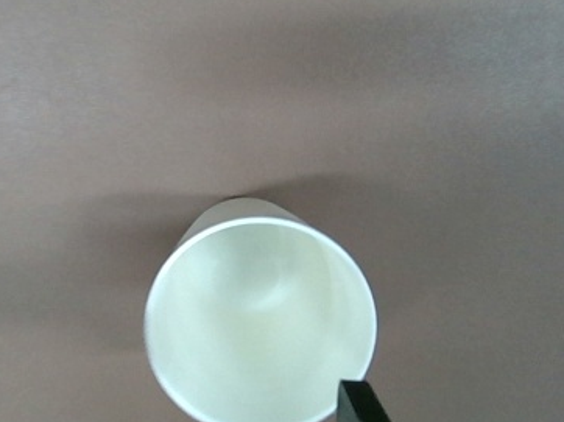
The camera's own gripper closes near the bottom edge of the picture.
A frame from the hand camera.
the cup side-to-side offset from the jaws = 3.8 cm to the right
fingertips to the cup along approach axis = 10.3 cm
